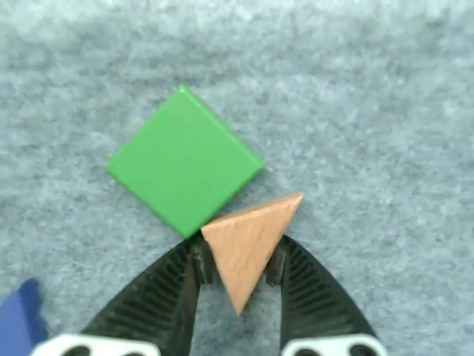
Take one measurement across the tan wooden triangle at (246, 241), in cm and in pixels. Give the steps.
Real size ≈ 2.2 cm
Edges: (210, 222), (271, 255)
Size in pixels = sqrt((271 - 210)^2 + (255 - 222)^2) = 69 px
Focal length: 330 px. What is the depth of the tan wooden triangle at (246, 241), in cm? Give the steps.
Depth = focal length * real size / size in pixels = 330 * 2.2 / 69 = 10.5 cm
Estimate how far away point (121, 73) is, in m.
0.104
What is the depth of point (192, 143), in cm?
10.2
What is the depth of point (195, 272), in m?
0.107
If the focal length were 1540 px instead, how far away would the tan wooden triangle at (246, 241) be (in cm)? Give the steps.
Depth = focal length * real size / size in pixels = 1540 * 2.2 / 69 = 49.1 cm
